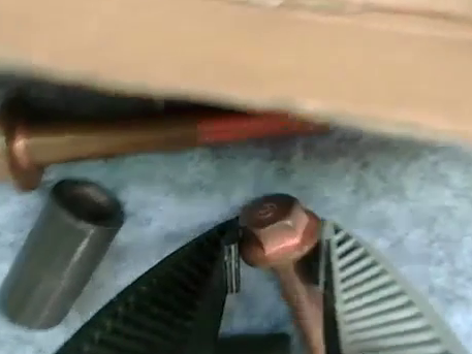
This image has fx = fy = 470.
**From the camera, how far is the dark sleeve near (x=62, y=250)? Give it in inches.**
4.5 inches.

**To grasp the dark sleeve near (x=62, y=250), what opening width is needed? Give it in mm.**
18 millimetres.

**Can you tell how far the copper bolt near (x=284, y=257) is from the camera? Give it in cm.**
10.7 centimetres.

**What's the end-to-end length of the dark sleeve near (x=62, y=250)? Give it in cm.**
4.1 centimetres.

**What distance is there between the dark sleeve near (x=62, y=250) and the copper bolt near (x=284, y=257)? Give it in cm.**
5.4 centimetres.

